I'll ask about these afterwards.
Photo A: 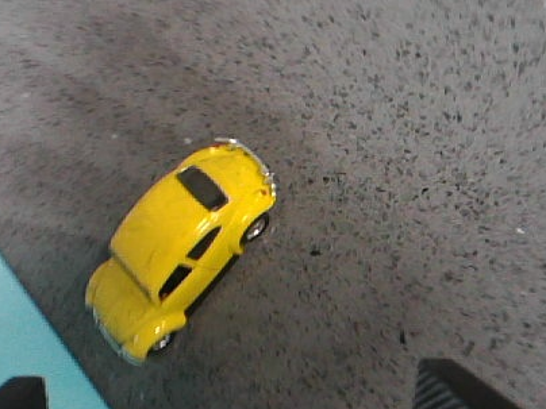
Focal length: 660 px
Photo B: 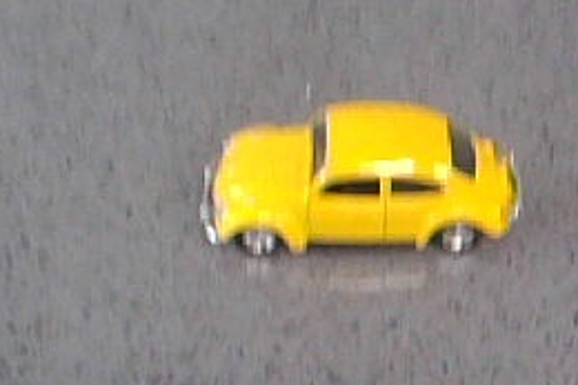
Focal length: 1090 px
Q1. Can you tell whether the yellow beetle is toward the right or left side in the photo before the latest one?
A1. left

